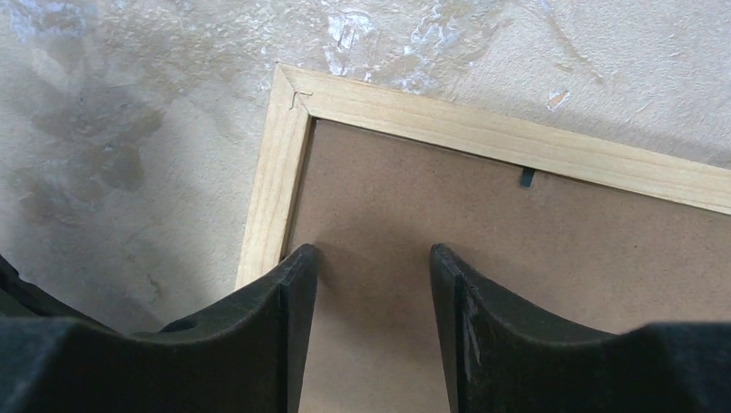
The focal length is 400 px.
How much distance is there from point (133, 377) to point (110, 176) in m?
0.143

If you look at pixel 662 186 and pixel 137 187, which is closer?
pixel 662 186

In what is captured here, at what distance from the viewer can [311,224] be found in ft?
0.495

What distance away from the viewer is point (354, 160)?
14.6 cm

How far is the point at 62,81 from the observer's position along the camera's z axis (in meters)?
0.156

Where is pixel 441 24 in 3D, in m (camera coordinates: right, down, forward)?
(0.028, -0.067, 0.144)

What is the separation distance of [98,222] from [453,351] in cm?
15.0

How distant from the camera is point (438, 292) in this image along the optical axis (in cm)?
13.4

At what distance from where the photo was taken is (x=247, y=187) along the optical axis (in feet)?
0.518

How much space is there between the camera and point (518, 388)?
0.059 metres

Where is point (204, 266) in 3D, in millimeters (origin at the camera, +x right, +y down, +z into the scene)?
(-66, 25, 164)

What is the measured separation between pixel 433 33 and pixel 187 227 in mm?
123

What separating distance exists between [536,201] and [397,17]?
0.085 m

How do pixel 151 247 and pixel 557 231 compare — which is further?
pixel 151 247

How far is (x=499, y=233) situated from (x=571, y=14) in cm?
8.4

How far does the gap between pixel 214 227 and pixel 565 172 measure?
0.445 feet

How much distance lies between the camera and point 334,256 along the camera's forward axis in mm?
152

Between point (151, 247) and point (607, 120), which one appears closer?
point (607, 120)

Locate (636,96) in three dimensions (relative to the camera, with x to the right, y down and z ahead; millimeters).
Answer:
(101, -41, 142)

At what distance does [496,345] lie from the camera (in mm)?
70

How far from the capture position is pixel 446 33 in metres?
0.144
